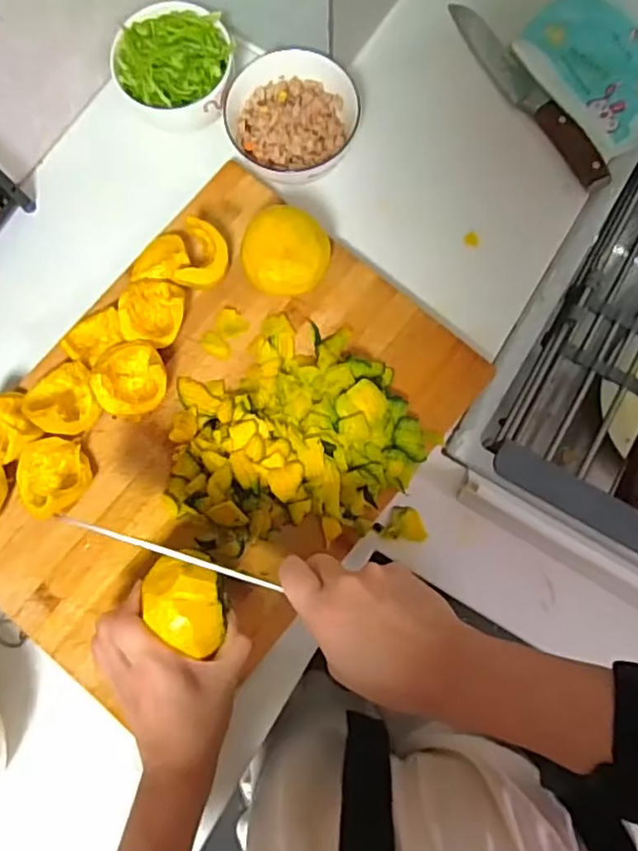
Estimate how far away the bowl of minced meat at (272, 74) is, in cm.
55.2
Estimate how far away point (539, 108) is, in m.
0.561
